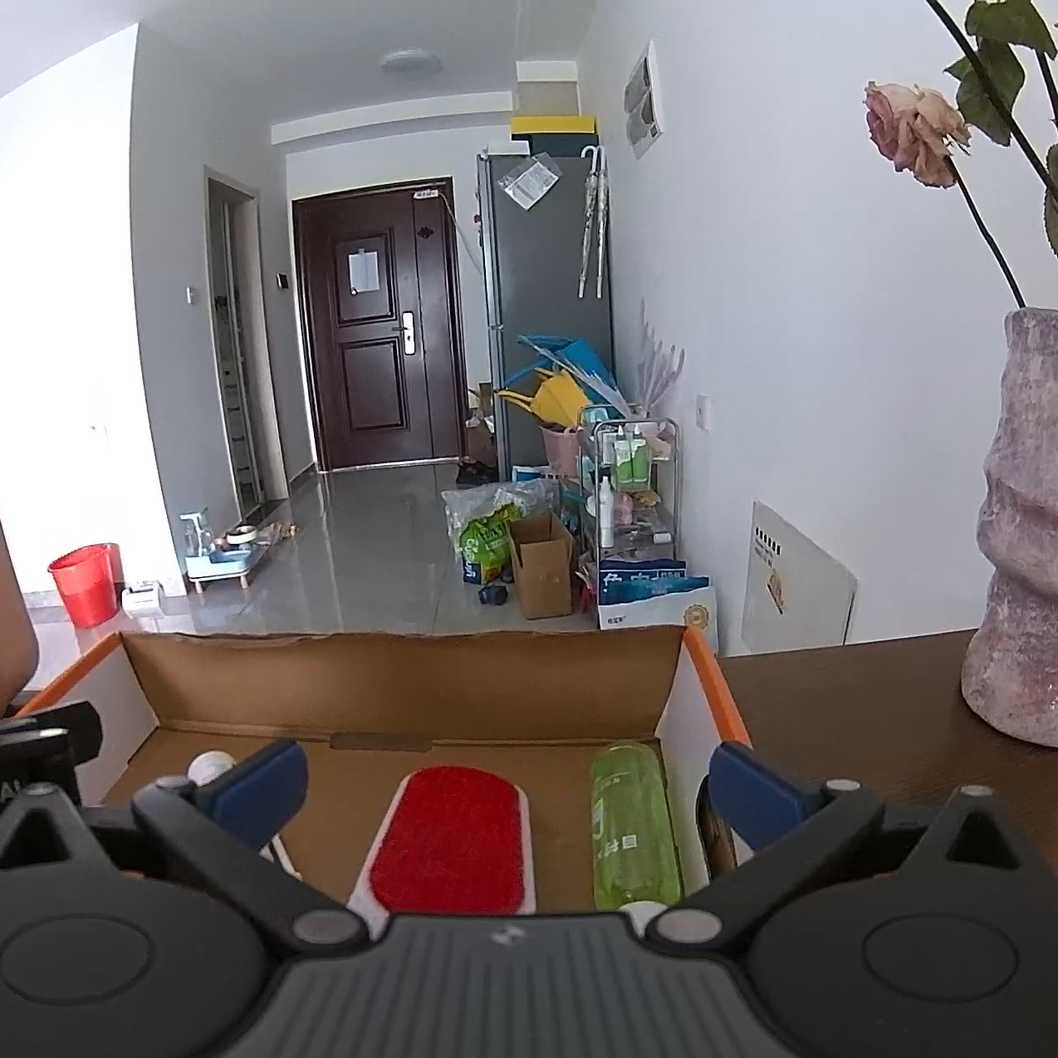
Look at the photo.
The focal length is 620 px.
- camera depth of the white bottle at (607, 492) (meters): 1.80
- width (the box at (542, 545)) (meters): 0.20
- distance from camera to the box at (542, 545) (meters): 2.06
